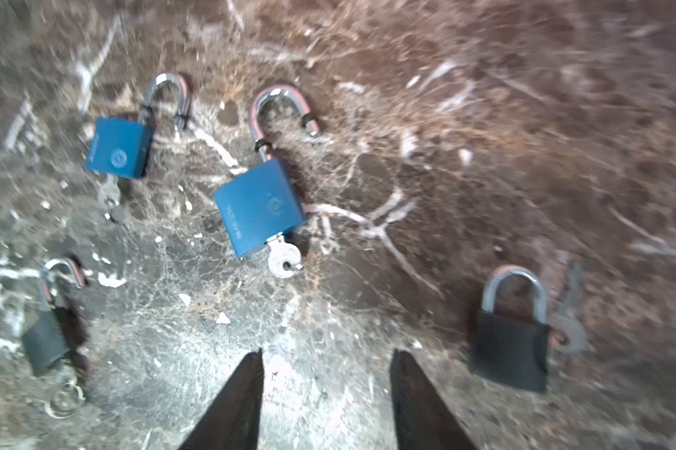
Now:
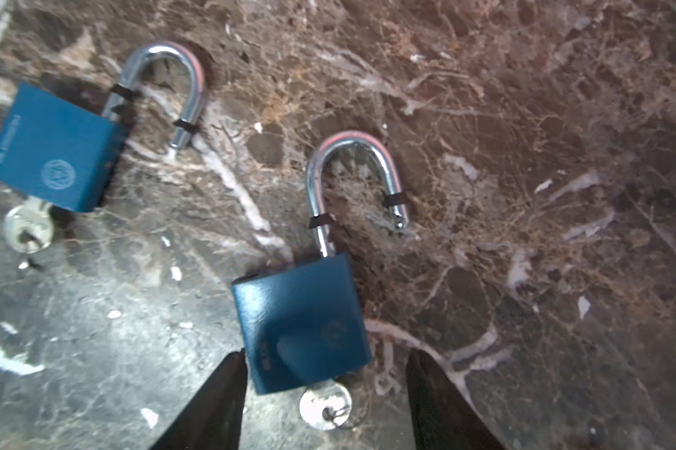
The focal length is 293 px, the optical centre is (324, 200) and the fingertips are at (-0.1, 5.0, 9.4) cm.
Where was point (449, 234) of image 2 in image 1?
[352, 134]
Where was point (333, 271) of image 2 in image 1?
[269, 168]
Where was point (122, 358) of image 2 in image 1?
[166, 265]
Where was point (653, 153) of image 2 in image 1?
[493, 32]
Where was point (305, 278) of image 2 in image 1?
[252, 176]
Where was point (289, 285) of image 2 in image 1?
[243, 182]
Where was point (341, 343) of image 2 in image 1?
[281, 211]
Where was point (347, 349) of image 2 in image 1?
[285, 213]
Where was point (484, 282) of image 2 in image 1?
[384, 158]
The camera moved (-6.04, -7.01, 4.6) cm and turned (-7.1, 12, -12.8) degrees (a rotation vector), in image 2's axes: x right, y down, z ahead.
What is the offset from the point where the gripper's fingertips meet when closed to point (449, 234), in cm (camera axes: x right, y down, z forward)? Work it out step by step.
Match in image 1: (352, 134)
Lens distortion: small
Corrected for the turn = (352, 134) rotated by (7.1, -12, 12.8) degrees = (309, 96)
Disparity in x = 309 - 449 = -140 px
Pixels from centre = 309 - 324 = -15 px
Depth = (focal length × move right - pixels from centre × move ahead) / disparity = (293 × (-6.04) - (-15) × 4.6) / (-140) = (-1769.72 - (-69)) / (-140) = -1700.72 / (-140) = 12.1 cm
Right of the camera = (x - centre x) × depth / focal length = (449 - 324) × 12.1 / 293 = 5.2 cm
Down from the camera = (y - centre y) × depth / focal length = (234 - 200) × 12.1 / 293 = 1.4 cm
From the fingertips = (right, down, depth) - fingertips = (5.2, 1.4, 12.1) - (-0.1, 5.0, 9.4) = (5.3, -3.6, 2.7) cm
Between the fingers? no
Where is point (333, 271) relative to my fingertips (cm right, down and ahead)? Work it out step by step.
Match in image 1: (269, 168)
Lens distortion: small
Corrected for the turn = (269, 168) rotated by (7.1, -12, 12.8) degrees = (214, 108)
Disparity in y = 108 - 271 = -163 px
Pixels from centre = 108 - 200 = -92 px
Depth = (focal length × move down - pixels from centre × move ahead) / disparity = (293 × (-7.01) - (-92) × 4.6) / (-163) = (-2053.93 - (-423.2)) / (-163) = -1630.73 / (-163) = 10.0 cm
Right of the camera = (x - centre x) × depth / focal length = (333 - 324) × 10.0 / 293 = 0.3 cm
Down from the camera = (y - centre y) × depth / focal length = (271 - 200) × 10.0 / 293 = 2.4 cm
From the fingertips = (right, down, depth) - fingertips = (0.3, 2.4, 10.0) - (-0.1, 5.0, 9.4) = (0.4, -2.6, 0.6) cm
Between the fingers? no
